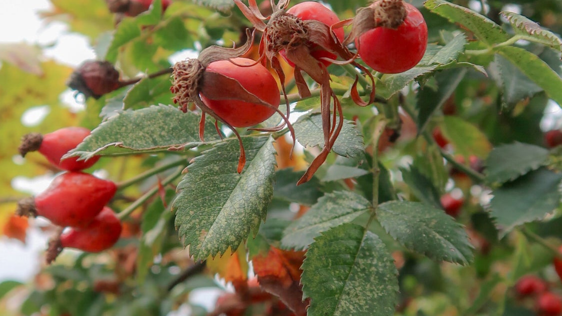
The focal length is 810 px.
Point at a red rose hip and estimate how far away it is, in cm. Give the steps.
Location: (71, 199)
Endpoints: (20, 212), (116, 188)
Span in pixels = sqrt((116 - 20)^2 + (212 - 188)^2) = 99 px
Actual span ≈ 1.8 cm
Depth = focal length * actual span / span in pixels = 810 * 1.8 / 99 = 14.7 cm
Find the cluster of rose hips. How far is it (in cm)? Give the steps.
Location: (303, 52)
Endpoints: (174, 97), (424, 21)
Span in pixels = sqrt((424 - 174)^2 + (97 - 21)^2) = 261 px
Actual span ≈ 3.8 cm
Depth = focal length * actual span / span in pixels = 810 * 3.8 / 261 = 11.8 cm
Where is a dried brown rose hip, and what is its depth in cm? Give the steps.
Location: (96, 79)
Endpoints: (67, 79), (136, 79)
Span in pixels = 136 - 67 = 69 px
Actual span ≈ 1.4 cm
Depth = focal length * actual span / span in pixels = 810 * 1.4 / 69 = 16.4 cm
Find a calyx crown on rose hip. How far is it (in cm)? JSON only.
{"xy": [302, 55], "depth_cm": 11.6}
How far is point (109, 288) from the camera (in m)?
0.232
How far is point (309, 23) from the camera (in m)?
0.116
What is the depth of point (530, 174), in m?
0.159
